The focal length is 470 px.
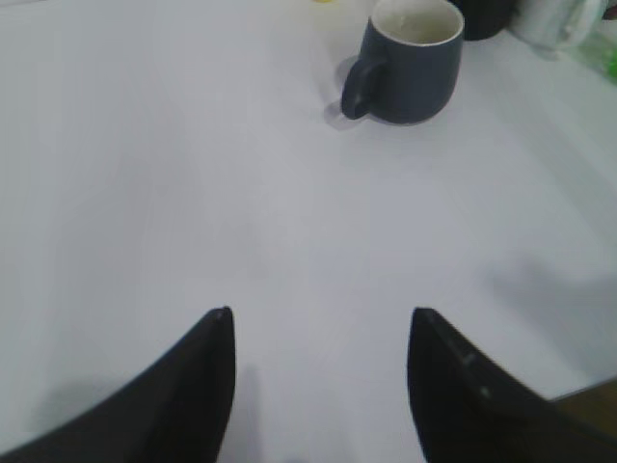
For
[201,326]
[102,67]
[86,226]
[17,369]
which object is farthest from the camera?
[102,67]

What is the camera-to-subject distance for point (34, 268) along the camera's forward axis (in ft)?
1.113

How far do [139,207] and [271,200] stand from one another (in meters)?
0.103

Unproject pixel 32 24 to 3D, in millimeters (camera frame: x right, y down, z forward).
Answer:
(-308, -212, 532)

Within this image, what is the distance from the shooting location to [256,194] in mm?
383

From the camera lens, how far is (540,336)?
1.019 feet

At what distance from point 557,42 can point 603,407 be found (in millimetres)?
376

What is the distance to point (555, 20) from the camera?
490 mm

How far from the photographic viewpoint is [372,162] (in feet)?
1.328

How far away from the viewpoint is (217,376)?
101 millimetres

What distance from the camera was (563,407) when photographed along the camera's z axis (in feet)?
0.934

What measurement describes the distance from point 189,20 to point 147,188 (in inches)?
9.88

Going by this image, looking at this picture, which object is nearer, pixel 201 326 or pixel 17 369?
pixel 201 326

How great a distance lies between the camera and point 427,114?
42.7cm

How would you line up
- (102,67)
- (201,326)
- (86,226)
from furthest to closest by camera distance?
(102,67), (86,226), (201,326)

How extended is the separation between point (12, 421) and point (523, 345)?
313 millimetres

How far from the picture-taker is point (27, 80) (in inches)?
18.55

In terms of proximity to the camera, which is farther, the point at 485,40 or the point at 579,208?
the point at 485,40

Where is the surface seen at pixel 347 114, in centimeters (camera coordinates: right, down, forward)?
(3.3, -8.7, 40.7)

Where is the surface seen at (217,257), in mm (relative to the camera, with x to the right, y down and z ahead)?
(-67, 30, 346)

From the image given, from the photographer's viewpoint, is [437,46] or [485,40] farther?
[485,40]
